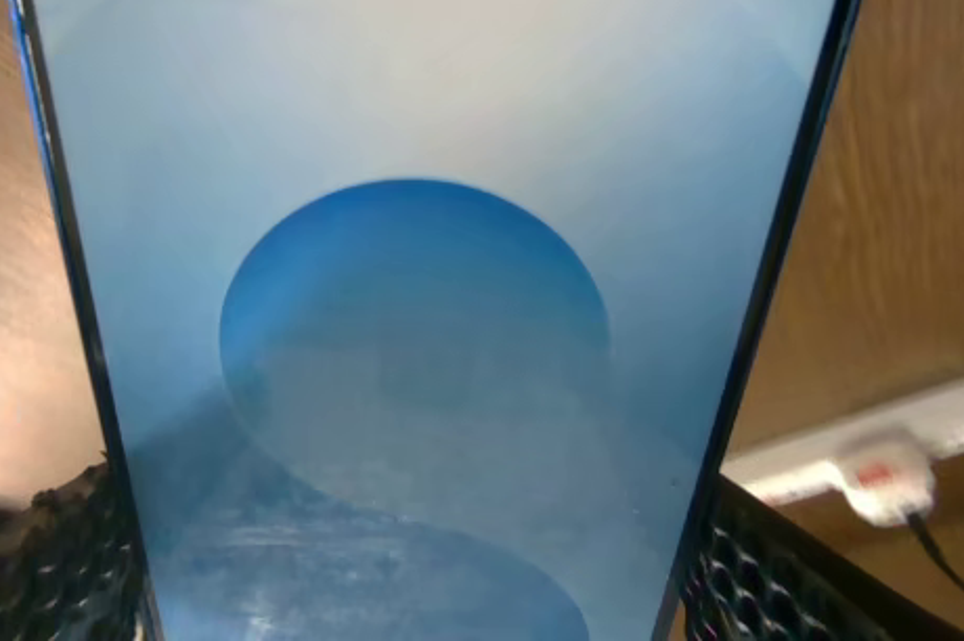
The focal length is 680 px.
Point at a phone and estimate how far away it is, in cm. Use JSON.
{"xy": [430, 109], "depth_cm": 6.5}
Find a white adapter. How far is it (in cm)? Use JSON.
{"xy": [868, 453], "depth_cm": 44.0}
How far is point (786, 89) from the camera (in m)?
0.063
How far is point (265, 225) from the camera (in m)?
0.070
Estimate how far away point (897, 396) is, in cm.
44.6
